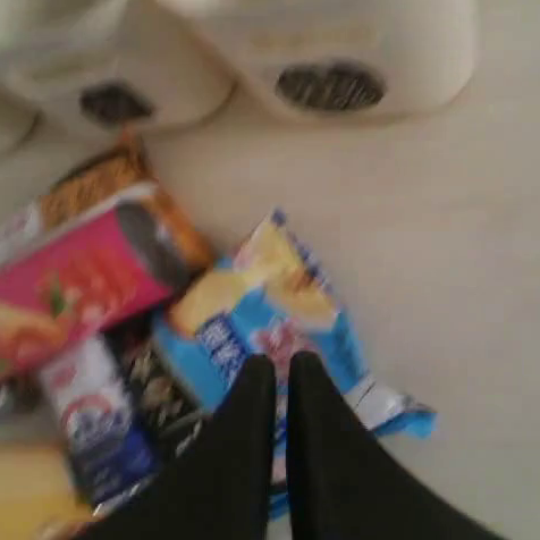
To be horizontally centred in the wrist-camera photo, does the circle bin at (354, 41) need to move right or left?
Left
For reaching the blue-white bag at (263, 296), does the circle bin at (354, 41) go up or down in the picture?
Down
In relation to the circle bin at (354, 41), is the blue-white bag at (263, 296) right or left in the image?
Left
